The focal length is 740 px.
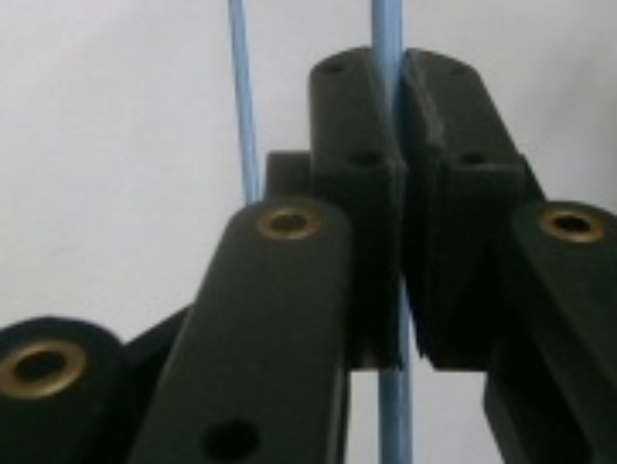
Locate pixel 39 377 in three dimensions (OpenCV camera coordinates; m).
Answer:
(-0.024, 0.013, 0.067)

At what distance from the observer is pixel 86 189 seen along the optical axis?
31.5cm

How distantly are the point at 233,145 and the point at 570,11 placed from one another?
0.816ft

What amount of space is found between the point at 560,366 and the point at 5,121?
29.3 centimetres

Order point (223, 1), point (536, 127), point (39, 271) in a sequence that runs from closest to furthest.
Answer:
point (39, 271), point (223, 1), point (536, 127)

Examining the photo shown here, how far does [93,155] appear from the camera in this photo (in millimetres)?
321

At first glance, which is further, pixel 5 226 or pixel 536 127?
pixel 536 127

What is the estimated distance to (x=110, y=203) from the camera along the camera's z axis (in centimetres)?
31.6

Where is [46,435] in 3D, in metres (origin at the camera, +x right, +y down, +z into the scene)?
(-0.020, 0.015, 0.058)

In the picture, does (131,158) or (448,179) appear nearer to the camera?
(448,179)

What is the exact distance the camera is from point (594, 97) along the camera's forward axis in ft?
1.426

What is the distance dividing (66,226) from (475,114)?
0.242 m

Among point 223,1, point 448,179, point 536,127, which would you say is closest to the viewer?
point 448,179

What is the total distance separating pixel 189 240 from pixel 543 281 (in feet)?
0.858

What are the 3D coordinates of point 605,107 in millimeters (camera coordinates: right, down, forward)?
(179, -75, 435)

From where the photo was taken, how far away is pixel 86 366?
0.065 meters

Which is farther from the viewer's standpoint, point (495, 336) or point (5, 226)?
point (5, 226)

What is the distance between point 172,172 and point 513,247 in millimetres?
265

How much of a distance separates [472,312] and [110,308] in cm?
23.3

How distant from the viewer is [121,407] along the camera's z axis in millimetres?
65

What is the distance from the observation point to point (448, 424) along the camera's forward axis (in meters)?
0.334

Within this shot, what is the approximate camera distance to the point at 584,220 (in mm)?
81

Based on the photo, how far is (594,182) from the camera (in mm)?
412
